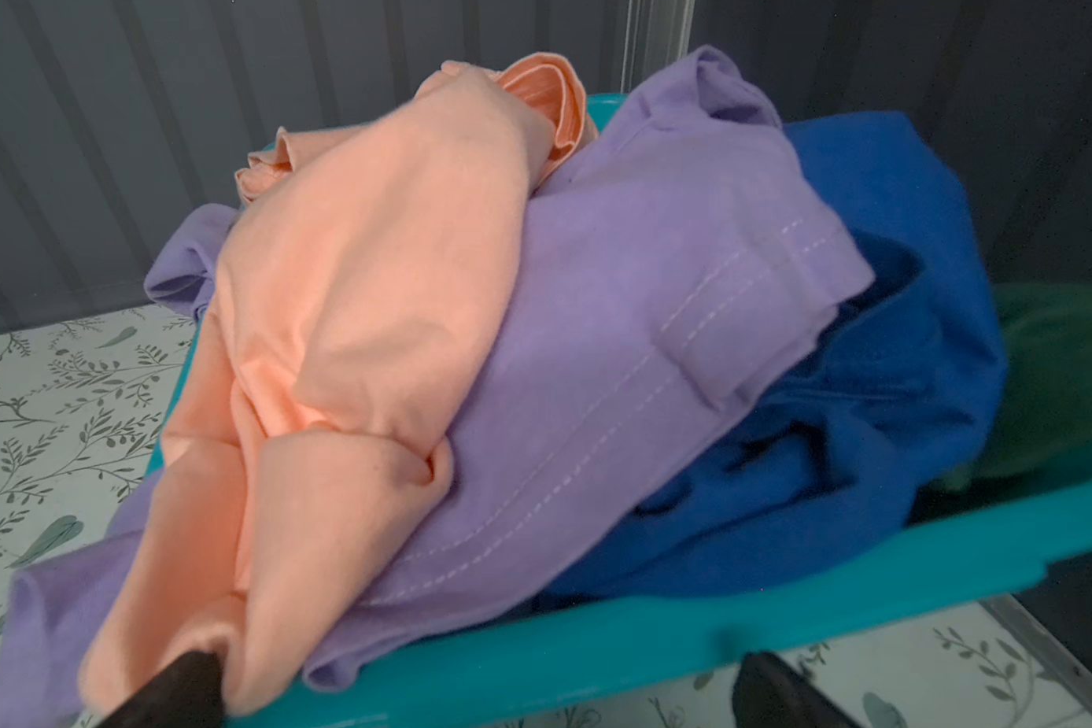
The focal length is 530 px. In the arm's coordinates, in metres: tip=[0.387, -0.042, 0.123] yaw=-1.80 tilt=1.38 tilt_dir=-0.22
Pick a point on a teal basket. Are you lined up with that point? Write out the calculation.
Teal basket: pixel (483, 676)
Where the gripper would land if lowered straight down: (476, 704)
Error right in the picture ≈ 0.001 m
Error up in the picture ≈ 0.004 m
Picture right, in the arm's axes = (cos(yaw), sin(yaw)) = (cos(-1.80), sin(-1.80)) = (-0.227, -0.974)
Picture up, in the arm's axes = (-sin(yaw), cos(yaw)) = (0.974, -0.227)
Move = error right · picture right + error up · picture up = 0.001 · (-0.227, -0.974) + 0.004 · (0.974, -0.227) = (0.004, -0.002) m
Goal = tip + move = (0.387, -0.042) + (0.004, -0.002) = (0.391, -0.044) m
Distance to move = √(0.004² + (-0.002)²) = 0.004 m
Lined up (within 0.02 m)? 0.004 < 0.02, so yes
